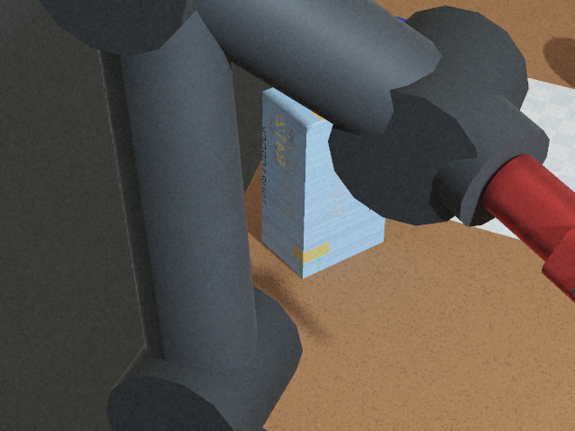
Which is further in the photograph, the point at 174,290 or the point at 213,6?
the point at 174,290

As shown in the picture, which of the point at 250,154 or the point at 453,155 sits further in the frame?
the point at 250,154

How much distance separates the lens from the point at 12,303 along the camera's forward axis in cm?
243.2

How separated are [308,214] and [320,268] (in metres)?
0.07

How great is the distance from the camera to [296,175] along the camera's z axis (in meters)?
1.30

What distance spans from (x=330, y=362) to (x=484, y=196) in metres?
0.37

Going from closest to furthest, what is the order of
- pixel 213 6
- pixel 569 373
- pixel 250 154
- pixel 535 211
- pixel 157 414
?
pixel 213 6 < pixel 535 211 < pixel 157 414 < pixel 569 373 < pixel 250 154

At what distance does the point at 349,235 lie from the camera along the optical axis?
1372mm

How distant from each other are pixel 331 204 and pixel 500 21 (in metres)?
0.48

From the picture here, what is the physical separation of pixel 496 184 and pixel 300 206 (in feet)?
1.30

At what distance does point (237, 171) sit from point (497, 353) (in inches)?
16.73

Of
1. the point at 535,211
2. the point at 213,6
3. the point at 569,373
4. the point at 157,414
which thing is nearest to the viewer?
the point at 213,6

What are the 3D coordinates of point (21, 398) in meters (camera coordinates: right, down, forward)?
(-0.397, 0.273, 2.267)

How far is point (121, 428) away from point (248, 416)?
0.09 m

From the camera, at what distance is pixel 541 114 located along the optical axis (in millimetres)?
1573

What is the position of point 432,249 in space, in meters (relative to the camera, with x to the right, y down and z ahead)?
(0.134, 0.031, 1.402)

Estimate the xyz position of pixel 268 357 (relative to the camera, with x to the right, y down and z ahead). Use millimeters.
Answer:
(-13, 99, 1054)

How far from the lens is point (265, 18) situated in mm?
875

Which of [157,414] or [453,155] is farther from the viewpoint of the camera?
[157,414]

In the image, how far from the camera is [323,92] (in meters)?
0.92

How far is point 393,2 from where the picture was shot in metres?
1.75

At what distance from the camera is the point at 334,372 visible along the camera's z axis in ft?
4.18

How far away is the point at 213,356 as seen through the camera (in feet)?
3.31
